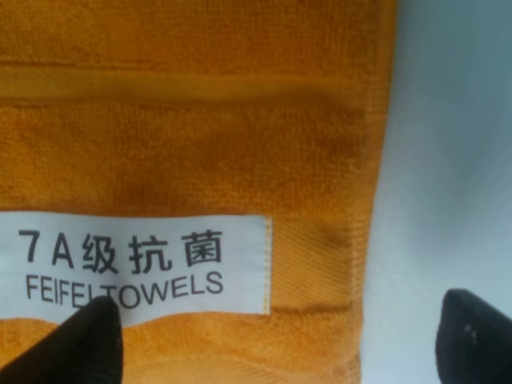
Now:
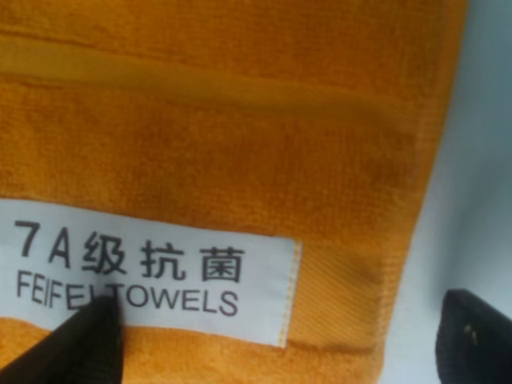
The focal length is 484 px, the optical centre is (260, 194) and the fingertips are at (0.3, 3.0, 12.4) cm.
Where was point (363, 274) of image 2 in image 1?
[331, 240]
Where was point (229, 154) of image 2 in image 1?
[200, 146]
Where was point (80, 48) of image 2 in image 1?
[61, 68]
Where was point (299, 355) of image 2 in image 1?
[283, 319]
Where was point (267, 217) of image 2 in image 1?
[237, 197]
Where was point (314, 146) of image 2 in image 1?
[274, 130]
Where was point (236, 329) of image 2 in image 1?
[224, 304]
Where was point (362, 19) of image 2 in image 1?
[303, 11]
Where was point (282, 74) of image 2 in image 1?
[240, 70]
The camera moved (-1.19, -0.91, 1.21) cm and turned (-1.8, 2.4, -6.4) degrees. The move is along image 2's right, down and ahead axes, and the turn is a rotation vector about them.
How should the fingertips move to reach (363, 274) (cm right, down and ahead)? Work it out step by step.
Same point in image 1: (331, 240)
Lens distortion: small
Without the rotation = (331, 240) rotated by (1.8, -2.4, 6.4) degrees = (306, 231)
Shift in x = 306 - 363 = -57 px
Pixels from centre = 306 - 260 = 46 px
Depth = (focal length × move right - pixels from centre × move ahead) / shift = (484 × (-1.19) - 46 × 1.21) / (-57) = (-575.96 - 55.66) / (-57) = -631.62 / (-57) = 11.1 cm
Right of the camera = (x - centre x) × depth / focal length = (363 - 260) × 11.1 / 484 = 2.4 cm
Down from the camera = (y - centre y) × depth / focal length = (274 - 194) × 11.1 / 484 = 1.8 cm
Offset = (right, down, depth) - fingertips = (2.4, 1.8, 11.1) - (0.3, 3.0, 12.4) = (2.1, -1.2, -1.3) cm
Between the fingers? maybe
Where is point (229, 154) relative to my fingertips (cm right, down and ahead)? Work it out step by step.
Same point in image 1: (200, 146)
Lens distortion: small
Without the rotation = (200, 146) rotated by (1.8, -2.4, 6.4) degrees = (186, 123)
Shift in x = 186 - 229 = -43 px
Pixels from centre = 186 - 260 = -74 px
Depth = (focal length × move right - pixels from centre × move ahead) / shift = (484 × (-1.19) - (-74) × 1.21) / (-43) = (-575.96 - (-89.54)) / (-43) = -486.42 / (-43) = 11.3 cm
Right of the camera = (x - centre x) × depth / focal length = (229 - 260) × 11.3 / 484 = -0.7 cm
Down from the camera = (y - centre y) × depth / focal length = (154 - 194) × 11.3 / 484 = -0.9 cm
Offset = (right, down, depth) - fingertips = (-0.7, -0.9, 11.3) - (0.3, 3.0, 12.4) = (-1.0, -3.9, -1.1) cm
Between the fingers? no
